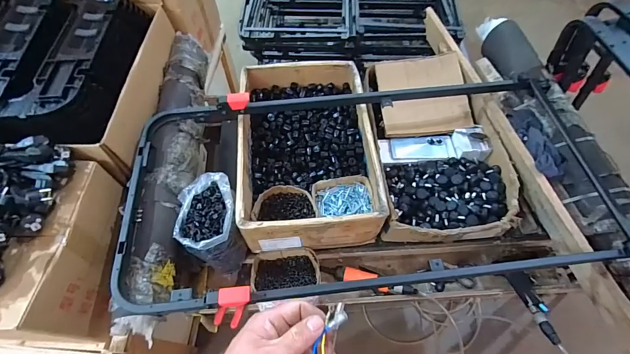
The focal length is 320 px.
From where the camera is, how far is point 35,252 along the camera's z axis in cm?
61.5

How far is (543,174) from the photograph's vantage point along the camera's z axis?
76.3 centimetres

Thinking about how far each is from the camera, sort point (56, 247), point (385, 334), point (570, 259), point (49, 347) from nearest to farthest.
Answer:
point (56, 247) < point (570, 259) < point (49, 347) < point (385, 334)

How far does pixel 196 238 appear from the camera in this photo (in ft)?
2.317

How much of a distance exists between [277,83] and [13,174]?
2.212 ft

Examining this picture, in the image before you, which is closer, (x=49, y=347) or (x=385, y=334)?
(x=49, y=347)

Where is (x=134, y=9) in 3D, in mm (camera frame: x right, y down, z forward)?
(-517, -480, 919)

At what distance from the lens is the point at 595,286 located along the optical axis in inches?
27.04

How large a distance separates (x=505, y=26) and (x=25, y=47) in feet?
4.501

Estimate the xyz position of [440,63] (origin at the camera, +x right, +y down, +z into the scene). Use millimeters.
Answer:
(396, -358, 1012)

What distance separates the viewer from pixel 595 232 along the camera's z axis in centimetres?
72.8

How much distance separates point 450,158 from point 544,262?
0.336 m

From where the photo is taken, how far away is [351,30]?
1537mm

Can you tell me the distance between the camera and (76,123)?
741mm

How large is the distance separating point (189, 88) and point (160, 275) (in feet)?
1.714

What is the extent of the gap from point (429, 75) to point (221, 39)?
86.6 centimetres

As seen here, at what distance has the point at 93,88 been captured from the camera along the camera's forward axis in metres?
0.753

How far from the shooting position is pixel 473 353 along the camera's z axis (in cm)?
144.5

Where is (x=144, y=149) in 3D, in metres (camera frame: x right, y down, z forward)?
(-0.403, -0.065, 0.757)

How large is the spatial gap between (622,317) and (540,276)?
23.2 cm

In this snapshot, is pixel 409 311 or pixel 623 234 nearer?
pixel 623 234

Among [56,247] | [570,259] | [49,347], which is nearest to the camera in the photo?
[56,247]

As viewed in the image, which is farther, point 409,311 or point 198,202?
point 409,311
